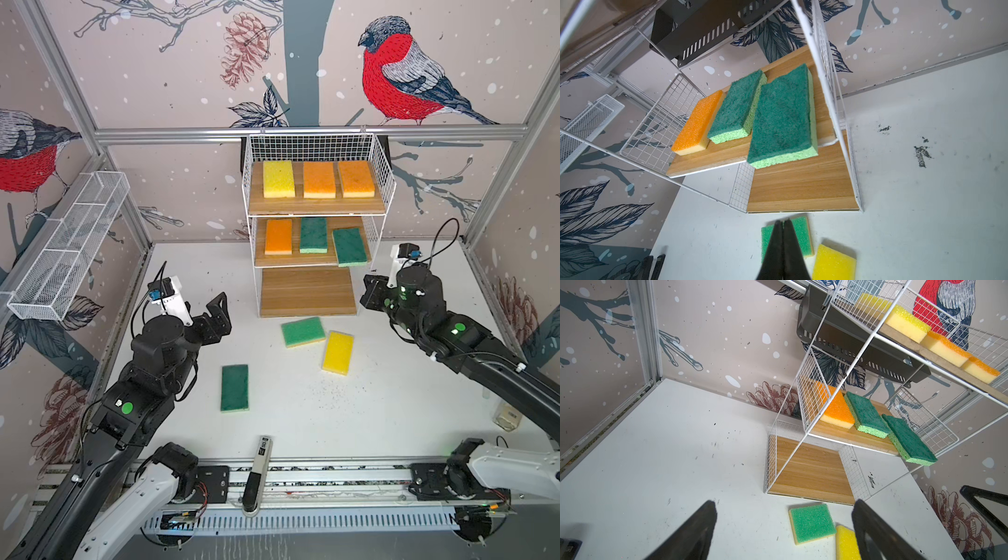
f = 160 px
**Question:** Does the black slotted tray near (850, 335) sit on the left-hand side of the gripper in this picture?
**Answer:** nope

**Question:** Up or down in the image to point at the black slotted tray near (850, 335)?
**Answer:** up

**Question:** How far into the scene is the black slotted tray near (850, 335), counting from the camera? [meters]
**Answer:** around 0.381 m

